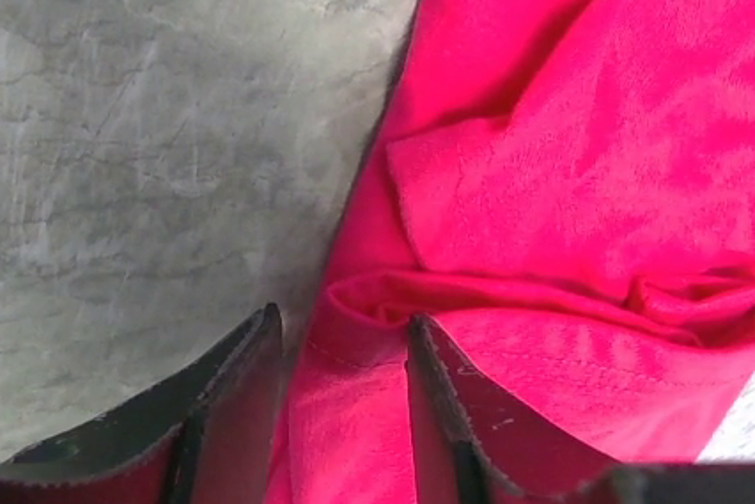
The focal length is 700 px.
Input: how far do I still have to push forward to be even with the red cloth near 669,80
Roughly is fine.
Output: 5 cm
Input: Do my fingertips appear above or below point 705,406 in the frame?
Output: Above
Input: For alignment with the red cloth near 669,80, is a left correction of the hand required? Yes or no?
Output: No
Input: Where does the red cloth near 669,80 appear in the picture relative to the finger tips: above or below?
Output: Above
